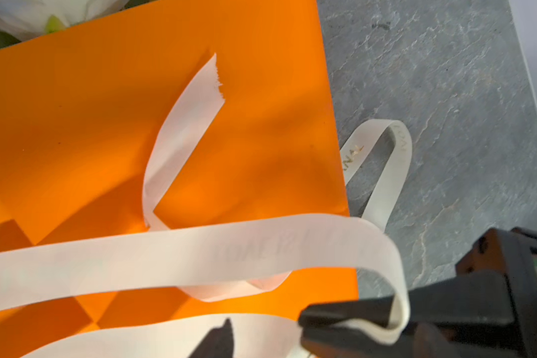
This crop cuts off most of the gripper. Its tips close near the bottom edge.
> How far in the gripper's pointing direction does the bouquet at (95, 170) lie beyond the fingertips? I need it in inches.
4.2 inches
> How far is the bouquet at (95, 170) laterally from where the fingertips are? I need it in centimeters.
Left 12.3 centimeters
